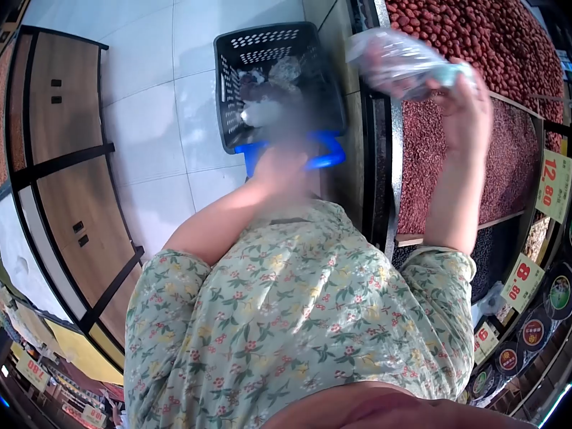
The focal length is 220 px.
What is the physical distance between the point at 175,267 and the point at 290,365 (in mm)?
177

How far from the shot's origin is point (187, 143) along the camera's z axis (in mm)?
1222

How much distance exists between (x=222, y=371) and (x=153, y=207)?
1.516 metres

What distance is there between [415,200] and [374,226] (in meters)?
0.148

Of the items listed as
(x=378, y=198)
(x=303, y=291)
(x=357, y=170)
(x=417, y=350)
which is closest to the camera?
(x=417, y=350)

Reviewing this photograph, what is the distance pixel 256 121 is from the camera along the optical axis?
0.959 m

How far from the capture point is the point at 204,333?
0.165m

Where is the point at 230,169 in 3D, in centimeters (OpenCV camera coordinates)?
(-33.8, -26.9, 128.3)

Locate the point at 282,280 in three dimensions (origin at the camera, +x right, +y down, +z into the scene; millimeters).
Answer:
(-3, 71, 230)

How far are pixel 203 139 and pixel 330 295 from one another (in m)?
1.258

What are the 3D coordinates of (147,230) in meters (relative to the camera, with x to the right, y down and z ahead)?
(-1.046, 0.128, 1.427)

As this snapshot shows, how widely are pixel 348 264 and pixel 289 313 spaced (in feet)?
0.313

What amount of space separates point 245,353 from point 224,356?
0.059ft

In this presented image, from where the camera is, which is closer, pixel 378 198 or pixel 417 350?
pixel 417 350

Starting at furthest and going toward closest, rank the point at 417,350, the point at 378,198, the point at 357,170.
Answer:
the point at 357,170 → the point at 378,198 → the point at 417,350

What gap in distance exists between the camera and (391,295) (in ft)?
0.719

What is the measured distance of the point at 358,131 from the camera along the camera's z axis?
1.926 ft

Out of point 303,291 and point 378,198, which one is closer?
point 303,291

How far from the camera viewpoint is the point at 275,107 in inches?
36.66

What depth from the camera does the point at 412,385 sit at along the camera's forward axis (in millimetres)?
125

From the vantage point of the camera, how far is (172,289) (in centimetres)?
21.7

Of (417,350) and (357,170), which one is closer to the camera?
(417,350)

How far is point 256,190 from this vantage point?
40.2 centimetres
